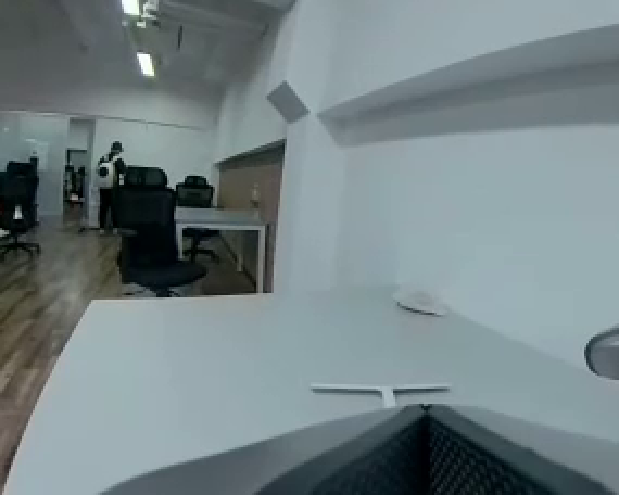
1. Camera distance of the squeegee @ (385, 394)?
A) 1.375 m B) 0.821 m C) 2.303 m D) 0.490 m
D) 0.490 m
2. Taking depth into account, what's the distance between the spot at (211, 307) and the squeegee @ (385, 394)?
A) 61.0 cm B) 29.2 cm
A) 61.0 cm
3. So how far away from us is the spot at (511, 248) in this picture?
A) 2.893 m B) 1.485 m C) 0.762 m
C) 0.762 m
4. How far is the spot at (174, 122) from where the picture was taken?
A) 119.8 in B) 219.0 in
B) 219.0 in
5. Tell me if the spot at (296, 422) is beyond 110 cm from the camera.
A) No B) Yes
A) No
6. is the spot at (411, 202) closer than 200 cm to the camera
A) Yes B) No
A) Yes
